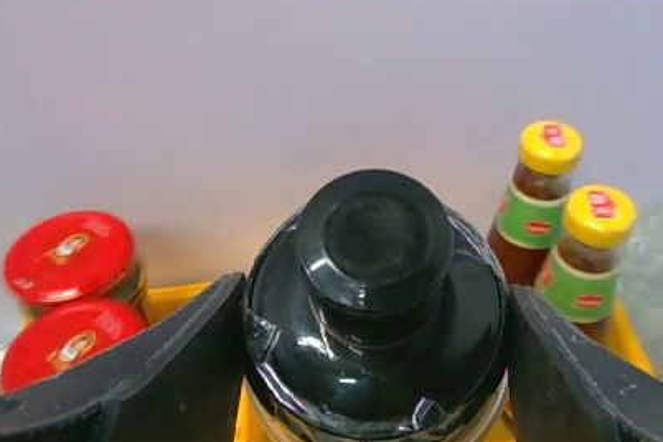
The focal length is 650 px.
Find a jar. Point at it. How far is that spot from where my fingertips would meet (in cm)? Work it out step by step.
Where the fingertips would meet: pixel (384, 297), depth ≈ 14.9 cm
Jar: pixel (579, 272), depth ≈ 31.5 cm
Forward = object depth − fingertip depth = 31.5 − 14.9 = 16.6 cm
Right of the fingertips ≈ 8.9 cm
Down from the fingertips ≈ 0.8 cm
Straight-line distance = √(forward² + right² + down²) = √(16.6² + 8.9² + 0.8²) = 18.9 cm
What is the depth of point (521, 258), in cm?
37.1
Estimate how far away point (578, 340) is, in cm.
10.7
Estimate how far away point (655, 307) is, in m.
0.508
